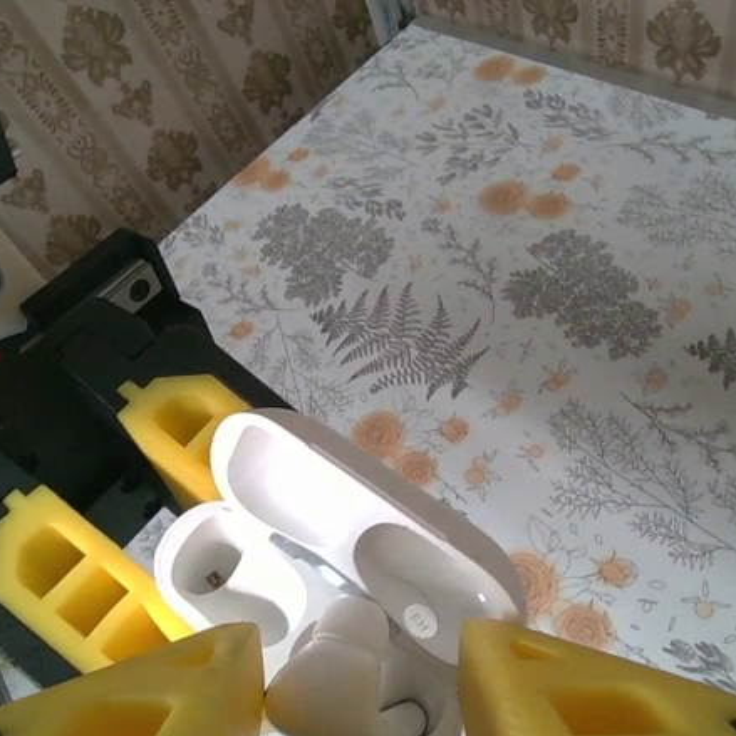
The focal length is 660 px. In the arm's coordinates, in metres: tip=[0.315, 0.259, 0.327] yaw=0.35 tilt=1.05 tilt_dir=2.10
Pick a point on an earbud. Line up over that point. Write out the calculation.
Earbud: pixel (324, 703)
Going straight down, the gripper lands at: (366, 654)
Gap right in the picture ≈ -0.007 m
Gap up in the picture ≈ -0.006 m
Picture right, in the arm's axes = (cos(yaw), sin(yaw)) = (cos(0.35), sin(0.35)) = (0.939, 0.343)
Picture up, in the arm's axes = (-sin(yaw), cos(yaw)) = (-0.343, 0.939)
Move = gap right × picture right + gap up × picture up = -0.007 × (0.939, 0.343) + (-0.006) × (-0.343, 0.939) = (-0.005, -0.008) m
Goal = tip + move = (0.315, 0.259) + (-0.005, -0.008) = (0.310, 0.251) m
Distance to move = √((-0.005)² + (-0.008)²) = 0.009 m
Lined up before moving (within 0.02 m)? 0.009 < 0.02, so yes
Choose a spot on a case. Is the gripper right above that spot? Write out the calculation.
Case: pixel (294, 482)
Going straight down, the gripper lands at: (366, 654)
Gap right in the picture ≈ -0.010 m
Gap up in the picture ≈ 0.027 m
Picture right, in the arm's axes = (cos(yaw), sin(yaw)) = (cos(0.35), sin(0.35)) = (0.939, 0.343)
Picture up, in the arm's axes = (-sin(yaw), cos(yaw)) = (-0.343, 0.939)
Move = gap right × picture right + gap up × picture up = -0.010 × (0.939, 0.343) + 0.027 × (-0.343, 0.939) = (-0.019, 0.022) m
Goal = tip + move = (0.315, 0.259) + (-0.019, 0.022) = (0.296, 0.281) m
Distance to move = √((-0.019)² + 0.022²) = 0.029 m
Lined up (within 0.02 m)? 0.029 ≥ 0.02, so no
